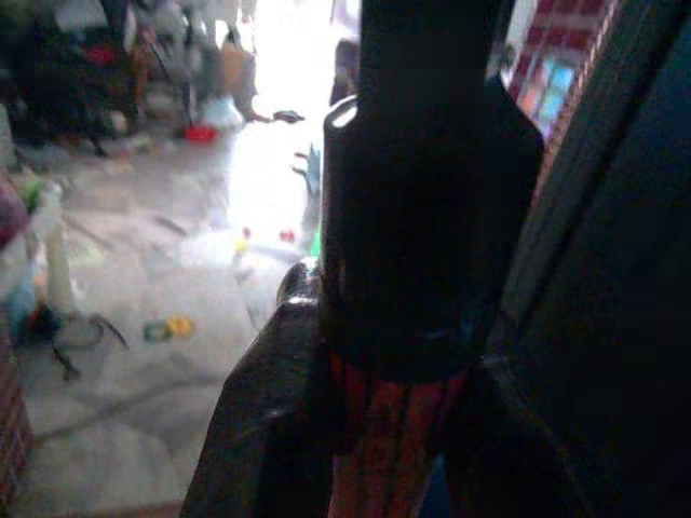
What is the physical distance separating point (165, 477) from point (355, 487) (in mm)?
1016

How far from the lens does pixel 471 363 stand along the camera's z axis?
63mm

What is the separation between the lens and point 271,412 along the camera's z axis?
0.189ft

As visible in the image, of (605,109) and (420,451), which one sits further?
(605,109)

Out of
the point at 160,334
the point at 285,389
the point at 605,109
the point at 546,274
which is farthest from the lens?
the point at 160,334

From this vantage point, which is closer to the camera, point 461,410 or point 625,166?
point 461,410

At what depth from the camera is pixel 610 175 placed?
74.7cm

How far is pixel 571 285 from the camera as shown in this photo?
84.9 centimetres

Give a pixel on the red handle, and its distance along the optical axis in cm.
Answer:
(394,442), 7.1 cm

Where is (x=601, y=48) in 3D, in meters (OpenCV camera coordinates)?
(0.387, -0.322, 0.679)

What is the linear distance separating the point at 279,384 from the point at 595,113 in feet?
2.66

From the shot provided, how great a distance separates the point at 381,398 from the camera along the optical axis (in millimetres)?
65

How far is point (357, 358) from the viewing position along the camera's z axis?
62mm

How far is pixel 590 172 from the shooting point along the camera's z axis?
29.97 inches

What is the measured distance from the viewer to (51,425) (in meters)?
0.97

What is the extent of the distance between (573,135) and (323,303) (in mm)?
803

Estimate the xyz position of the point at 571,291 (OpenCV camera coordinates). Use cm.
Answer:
(42.8, 6.7, 85.4)

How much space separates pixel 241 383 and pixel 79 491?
105.6 centimetres
